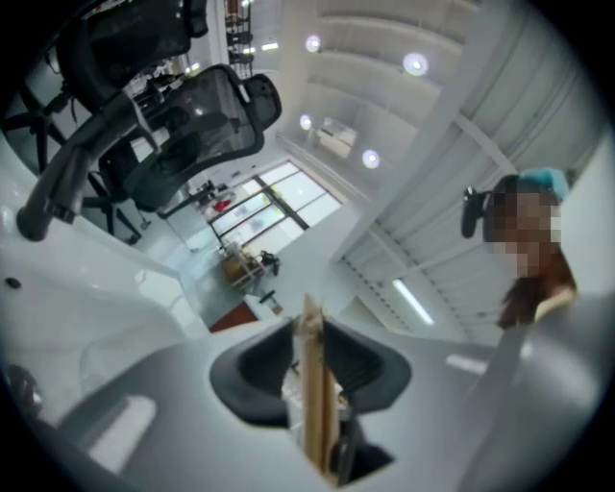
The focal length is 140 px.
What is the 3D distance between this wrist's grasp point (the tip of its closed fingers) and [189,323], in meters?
0.31

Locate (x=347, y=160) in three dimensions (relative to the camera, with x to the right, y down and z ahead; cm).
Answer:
(137.6, -307.6, 464.0)

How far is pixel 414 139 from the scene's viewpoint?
3.190 feet

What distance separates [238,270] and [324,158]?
15.820ft

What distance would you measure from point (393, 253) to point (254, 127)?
7.912 feet

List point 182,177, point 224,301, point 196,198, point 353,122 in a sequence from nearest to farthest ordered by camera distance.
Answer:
point 182,177 → point 196,198 → point 224,301 → point 353,122

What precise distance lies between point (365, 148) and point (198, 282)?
5569mm

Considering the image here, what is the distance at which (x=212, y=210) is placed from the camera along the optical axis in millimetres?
3994

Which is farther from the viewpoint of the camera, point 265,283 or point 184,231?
point 265,283

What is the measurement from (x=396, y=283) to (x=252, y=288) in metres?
3.10

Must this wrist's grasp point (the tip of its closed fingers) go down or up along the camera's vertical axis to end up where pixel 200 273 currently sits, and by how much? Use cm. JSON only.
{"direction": "down", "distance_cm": 48.4}

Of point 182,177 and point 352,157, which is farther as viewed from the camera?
point 352,157

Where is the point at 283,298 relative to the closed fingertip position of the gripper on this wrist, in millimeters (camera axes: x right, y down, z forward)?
(-656, 1294, 3494)

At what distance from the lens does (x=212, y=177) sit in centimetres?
407.9

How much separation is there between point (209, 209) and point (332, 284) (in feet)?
14.26

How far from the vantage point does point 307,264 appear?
12.985ft

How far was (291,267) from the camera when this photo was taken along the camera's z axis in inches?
152.70

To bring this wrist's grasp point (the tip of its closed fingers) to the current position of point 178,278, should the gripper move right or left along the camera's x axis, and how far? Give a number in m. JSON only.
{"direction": "left", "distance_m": 0.348}

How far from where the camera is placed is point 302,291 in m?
3.71

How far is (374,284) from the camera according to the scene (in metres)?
3.63

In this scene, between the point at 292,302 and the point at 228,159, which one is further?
the point at 292,302

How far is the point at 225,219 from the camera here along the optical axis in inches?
165.96

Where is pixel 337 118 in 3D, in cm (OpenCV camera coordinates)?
(94.0, -418.2, 375.1)

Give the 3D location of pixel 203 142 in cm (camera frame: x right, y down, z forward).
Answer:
(-46.3, -45.7, 46.7)

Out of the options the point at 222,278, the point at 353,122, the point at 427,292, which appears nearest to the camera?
the point at 427,292

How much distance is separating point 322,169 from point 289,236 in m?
2.93

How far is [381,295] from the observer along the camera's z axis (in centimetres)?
366.2
